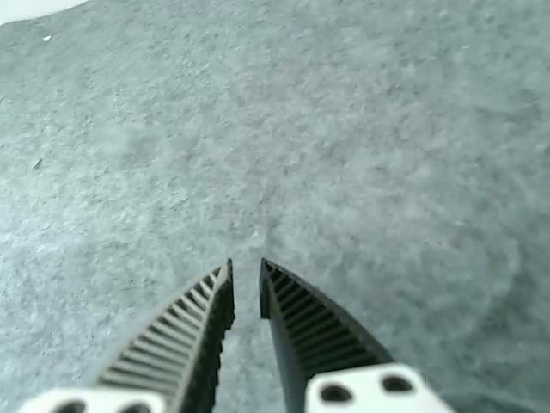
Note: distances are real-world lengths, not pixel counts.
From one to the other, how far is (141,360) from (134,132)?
174 millimetres

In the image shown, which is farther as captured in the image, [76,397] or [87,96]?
[87,96]

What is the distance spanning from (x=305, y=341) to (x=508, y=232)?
11.5cm

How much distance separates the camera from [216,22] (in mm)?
250

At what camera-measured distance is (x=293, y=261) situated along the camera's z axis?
0.18m

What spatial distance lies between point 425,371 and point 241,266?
0.289ft

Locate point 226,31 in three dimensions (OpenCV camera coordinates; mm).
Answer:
(-26, -108, 245)

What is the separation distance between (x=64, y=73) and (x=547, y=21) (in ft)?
0.94

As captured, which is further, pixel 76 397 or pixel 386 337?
pixel 386 337

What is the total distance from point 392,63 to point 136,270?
170 millimetres

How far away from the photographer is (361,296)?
16.6cm

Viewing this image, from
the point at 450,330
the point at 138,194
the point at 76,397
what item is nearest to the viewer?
the point at 76,397

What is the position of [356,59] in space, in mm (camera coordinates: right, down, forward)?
(48, -78, 211)

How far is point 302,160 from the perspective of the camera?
197 millimetres

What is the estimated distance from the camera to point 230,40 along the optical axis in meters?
0.24

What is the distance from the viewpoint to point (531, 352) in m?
0.14

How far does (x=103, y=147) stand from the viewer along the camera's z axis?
0.23 meters

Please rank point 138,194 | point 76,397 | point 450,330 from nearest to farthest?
point 76,397 < point 450,330 < point 138,194

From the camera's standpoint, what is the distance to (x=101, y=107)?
24.7 cm

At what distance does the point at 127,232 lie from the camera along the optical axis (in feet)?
0.68

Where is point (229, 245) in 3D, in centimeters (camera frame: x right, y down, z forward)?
(-1.9, 2.0, 19.0)

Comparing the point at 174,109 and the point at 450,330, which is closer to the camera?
the point at 450,330

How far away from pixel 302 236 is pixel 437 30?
130 mm
